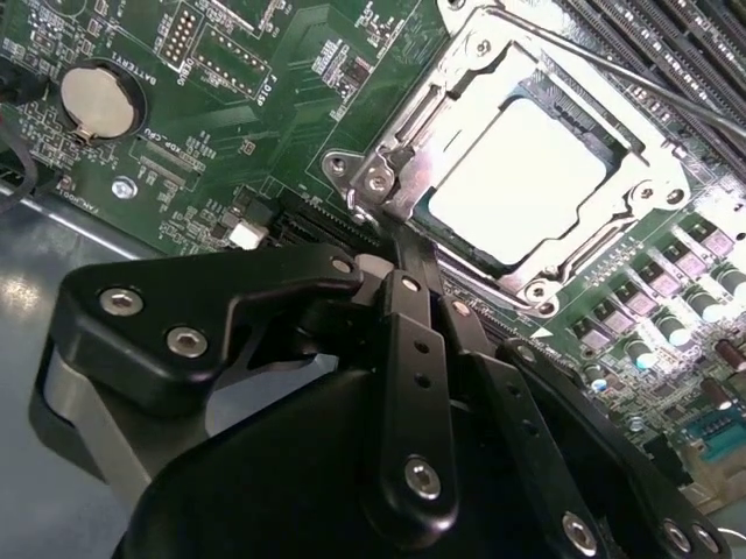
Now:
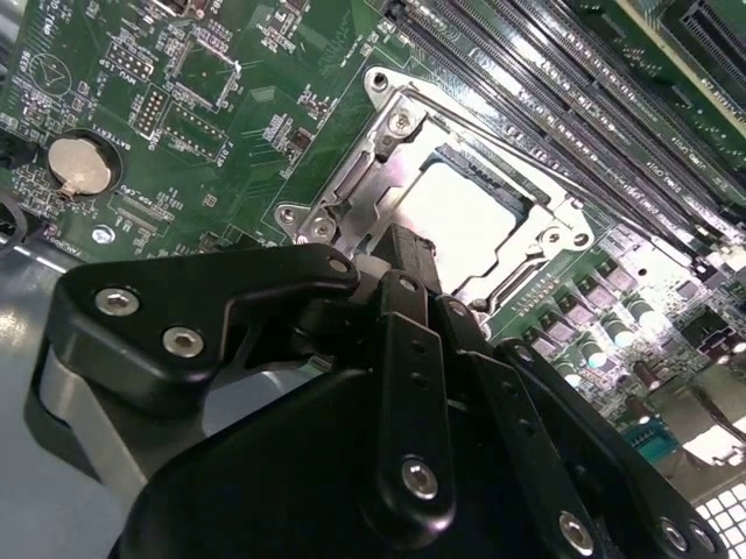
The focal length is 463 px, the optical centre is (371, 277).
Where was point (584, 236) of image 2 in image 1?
[679, 193]
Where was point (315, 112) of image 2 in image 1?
[376, 37]
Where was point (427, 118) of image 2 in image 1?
[512, 43]
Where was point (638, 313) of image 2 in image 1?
[732, 284]
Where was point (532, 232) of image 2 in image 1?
[621, 186]
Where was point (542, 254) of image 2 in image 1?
[630, 213]
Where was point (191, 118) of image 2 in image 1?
[229, 44]
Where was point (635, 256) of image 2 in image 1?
[736, 218]
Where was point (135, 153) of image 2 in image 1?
[162, 88]
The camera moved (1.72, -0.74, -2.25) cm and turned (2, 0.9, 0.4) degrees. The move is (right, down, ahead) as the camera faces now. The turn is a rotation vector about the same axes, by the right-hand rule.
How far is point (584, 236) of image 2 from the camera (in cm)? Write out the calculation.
Same point in image 1: (679, 193)
Lens distortion: small
Corrected for the turn = (679, 193) rotated by (-2, -0.9, -0.4) degrees = (666, 208)
Parallax in x = 666 − 584 = 82 px
Pixels from centre = 666 − 371 = 295 px
Depth = (focal length × move right − pixels from centre × move ahead) / parallax = (463 × 1.72 − 295 × (-2.25)) / 82 = (796.36 − (-663.75)) / 82 = 1460.11 / 82 = 17.8 cm
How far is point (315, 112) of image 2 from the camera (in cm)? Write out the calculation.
Same point in image 1: (376, 37)
Lens distortion: small
Corrected for the turn = (376, 37) rotated by (-2, -0.9, -0.4) degrees = (367, 57)
Parallax in y = 57 − 112 = -55 px
Pixels from centre = 57 − 277 = -220 px
Depth = (focal length × move down − pixels from centre × move ahead) / parallax = (463 × (-0.74) − (-220) × (-2.25)) / (-55) = (-342.62 − 495) / (-55) = -837.62 / (-55) = 15.2 cm
